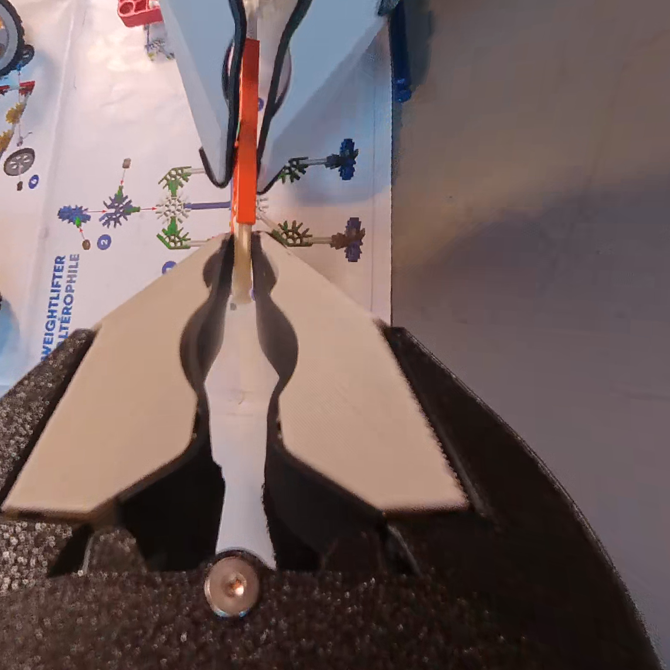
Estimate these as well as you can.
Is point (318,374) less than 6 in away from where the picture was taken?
yes
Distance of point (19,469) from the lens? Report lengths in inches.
2.5 in
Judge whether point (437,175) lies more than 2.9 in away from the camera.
yes
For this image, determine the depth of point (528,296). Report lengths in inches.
6.3 in
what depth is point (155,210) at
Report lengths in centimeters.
17.7 cm
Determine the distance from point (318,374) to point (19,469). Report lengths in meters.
0.050 m
